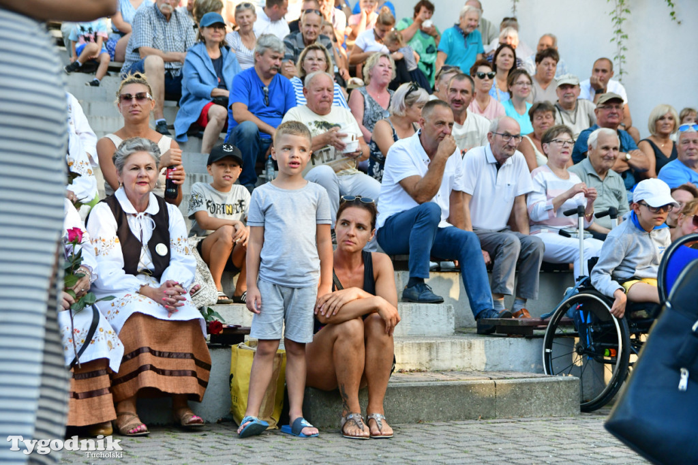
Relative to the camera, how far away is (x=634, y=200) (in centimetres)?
1153

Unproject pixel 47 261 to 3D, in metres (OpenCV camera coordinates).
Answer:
(-0.46, 0.04, 2.60)

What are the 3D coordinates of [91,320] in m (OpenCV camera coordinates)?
(-1.26, 0.43, 8.37)

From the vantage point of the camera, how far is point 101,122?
15211 millimetres

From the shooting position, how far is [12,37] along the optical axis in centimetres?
255

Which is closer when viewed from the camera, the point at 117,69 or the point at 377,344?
the point at 377,344

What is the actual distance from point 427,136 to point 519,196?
1.47 m

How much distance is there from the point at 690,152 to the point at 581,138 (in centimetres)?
109

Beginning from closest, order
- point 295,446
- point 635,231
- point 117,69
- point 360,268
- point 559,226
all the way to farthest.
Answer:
point 295,446
point 360,268
point 635,231
point 559,226
point 117,69

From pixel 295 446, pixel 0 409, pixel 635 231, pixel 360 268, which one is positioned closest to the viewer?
pixel 0 409

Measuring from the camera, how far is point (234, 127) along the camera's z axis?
14.7 meters

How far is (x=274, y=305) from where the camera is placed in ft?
28.7

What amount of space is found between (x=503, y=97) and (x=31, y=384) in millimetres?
17682

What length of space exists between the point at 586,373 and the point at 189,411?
151 inches

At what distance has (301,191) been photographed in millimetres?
9023

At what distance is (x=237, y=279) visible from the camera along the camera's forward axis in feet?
38.8

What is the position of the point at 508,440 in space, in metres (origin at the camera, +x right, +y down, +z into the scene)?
(0.81, 1.06, 8.68)

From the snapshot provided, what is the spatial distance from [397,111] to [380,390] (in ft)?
21.5

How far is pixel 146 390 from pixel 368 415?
3.78ft

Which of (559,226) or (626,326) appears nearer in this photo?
(626,326)

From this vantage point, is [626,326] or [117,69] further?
[117,69]

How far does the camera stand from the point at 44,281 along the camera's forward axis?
2598 mm

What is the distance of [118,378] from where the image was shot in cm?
859
